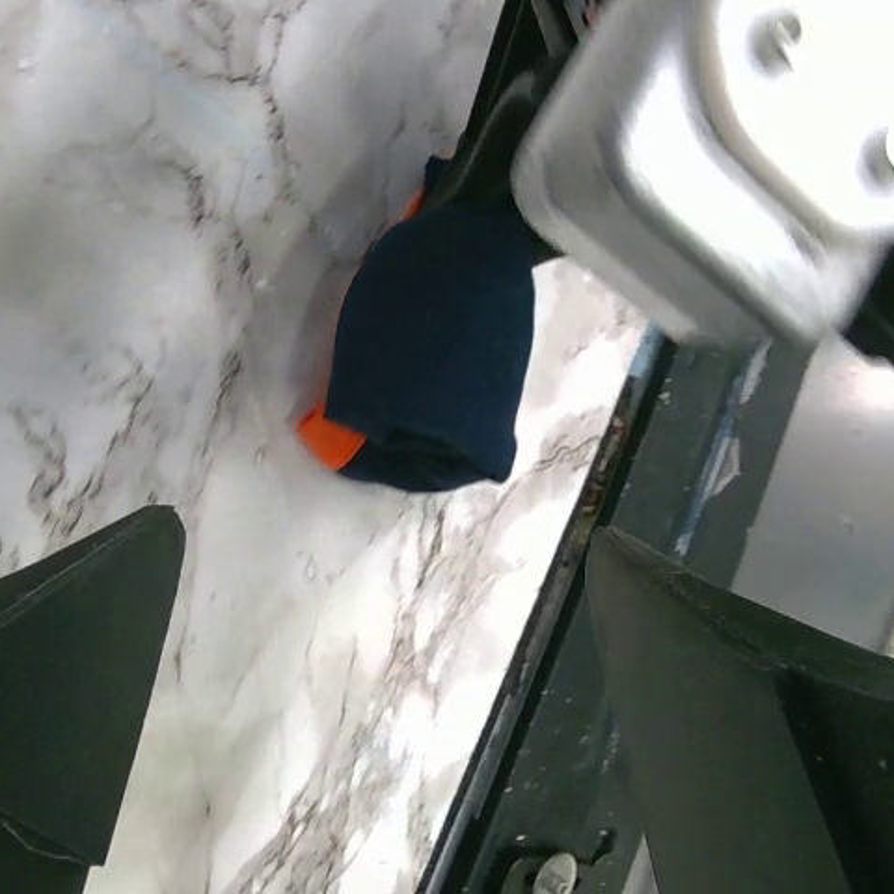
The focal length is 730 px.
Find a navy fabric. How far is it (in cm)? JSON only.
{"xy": [436, 321], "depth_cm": 19.8}
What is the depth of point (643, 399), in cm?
35.7
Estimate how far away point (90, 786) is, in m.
0.110
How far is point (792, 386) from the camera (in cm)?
42.7
